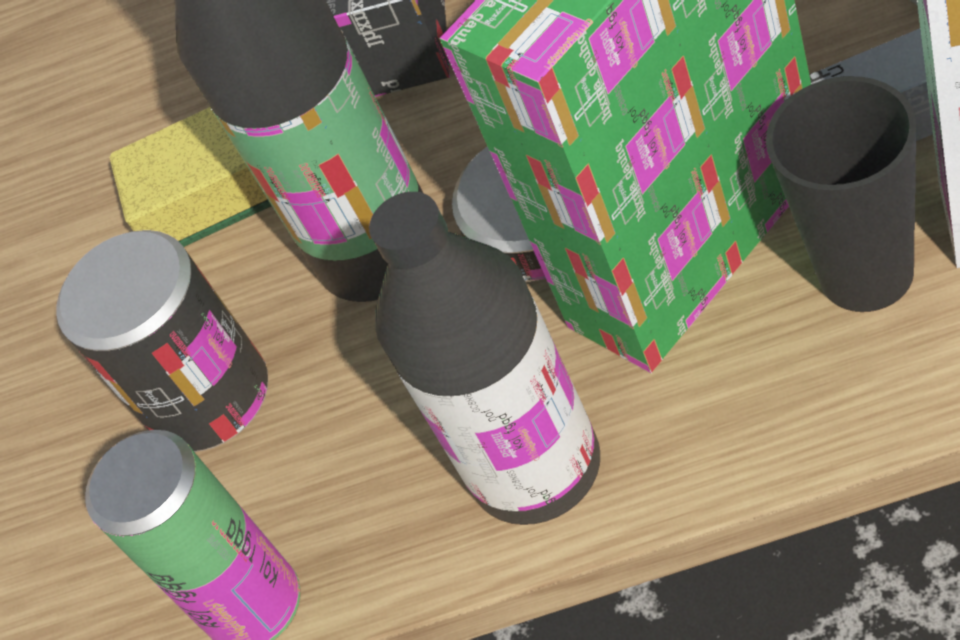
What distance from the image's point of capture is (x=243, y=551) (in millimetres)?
776

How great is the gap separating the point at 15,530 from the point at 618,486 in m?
0.338

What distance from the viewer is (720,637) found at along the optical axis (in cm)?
148.7

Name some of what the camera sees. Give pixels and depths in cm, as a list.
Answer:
- can (192, 538): 74.2 cm
- sponge (186, 180): 97.4 cm

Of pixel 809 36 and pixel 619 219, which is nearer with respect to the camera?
pixel 619 219

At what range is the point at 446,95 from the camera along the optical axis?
3.308ft

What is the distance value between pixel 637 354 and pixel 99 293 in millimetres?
273

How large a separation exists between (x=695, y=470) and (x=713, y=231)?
0.121m

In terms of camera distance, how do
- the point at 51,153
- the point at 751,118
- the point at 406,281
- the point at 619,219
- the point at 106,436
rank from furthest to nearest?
the point at 51,153 → the point at 106,436 → the point at 751,118 → the point at 619,219 → the point at 406,281

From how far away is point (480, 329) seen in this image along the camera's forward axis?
2.317 feet

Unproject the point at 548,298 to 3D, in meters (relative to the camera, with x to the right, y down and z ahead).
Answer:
(0.037, -0.012, 0.898)

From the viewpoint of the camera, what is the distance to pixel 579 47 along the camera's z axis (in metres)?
0.689

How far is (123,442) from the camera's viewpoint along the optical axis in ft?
2.464

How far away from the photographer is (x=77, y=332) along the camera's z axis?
832mm

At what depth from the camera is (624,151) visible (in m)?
0.747

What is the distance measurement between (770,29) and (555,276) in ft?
0.522

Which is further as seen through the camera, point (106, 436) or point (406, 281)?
point (106, 436)

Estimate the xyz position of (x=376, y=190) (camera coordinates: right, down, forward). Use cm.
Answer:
(-5.4, -6.8, 87.4)
